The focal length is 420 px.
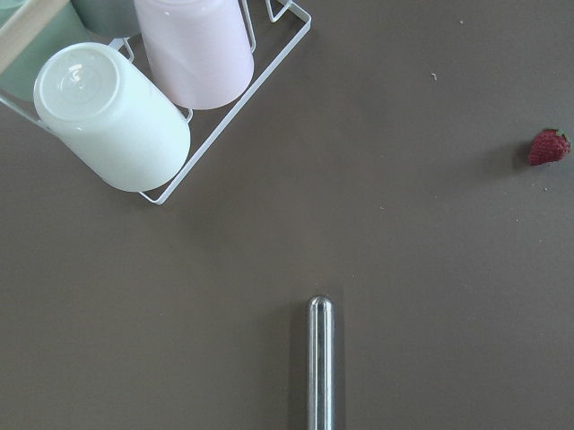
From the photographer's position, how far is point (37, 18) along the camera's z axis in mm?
219

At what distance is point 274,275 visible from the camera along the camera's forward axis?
37.6 cm

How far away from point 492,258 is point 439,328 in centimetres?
8.1

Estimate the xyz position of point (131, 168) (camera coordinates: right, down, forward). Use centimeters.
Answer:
(-10.0, -3.1, 26.7)

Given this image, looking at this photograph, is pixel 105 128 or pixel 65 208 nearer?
pixel 105 128

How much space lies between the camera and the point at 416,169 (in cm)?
38.9

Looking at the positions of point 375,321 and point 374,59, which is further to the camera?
point 374,59

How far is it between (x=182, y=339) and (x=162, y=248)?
8.2cm

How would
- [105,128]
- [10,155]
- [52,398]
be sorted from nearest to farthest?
[105,128] → [52,398] → [10,155]

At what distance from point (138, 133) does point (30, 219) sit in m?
0.202

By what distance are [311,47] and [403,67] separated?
0.295 feet

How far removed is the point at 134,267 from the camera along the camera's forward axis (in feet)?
1.229

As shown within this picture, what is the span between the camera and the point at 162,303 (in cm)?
37.1

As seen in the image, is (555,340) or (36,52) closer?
(36,52)

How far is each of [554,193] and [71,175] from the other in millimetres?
449

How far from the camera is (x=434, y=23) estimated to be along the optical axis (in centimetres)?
40.5

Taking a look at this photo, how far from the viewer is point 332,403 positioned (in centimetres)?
35.0

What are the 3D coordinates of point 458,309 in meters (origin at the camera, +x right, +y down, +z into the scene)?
(0.154, 0.083, 0.376)

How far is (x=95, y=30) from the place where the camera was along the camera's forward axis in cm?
30.9

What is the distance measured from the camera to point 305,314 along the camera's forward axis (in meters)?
0.373

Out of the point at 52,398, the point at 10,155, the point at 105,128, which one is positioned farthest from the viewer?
the point at 10,155

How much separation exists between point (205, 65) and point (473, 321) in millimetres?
310

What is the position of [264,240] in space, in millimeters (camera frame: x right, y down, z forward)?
(-21, 21, 379)
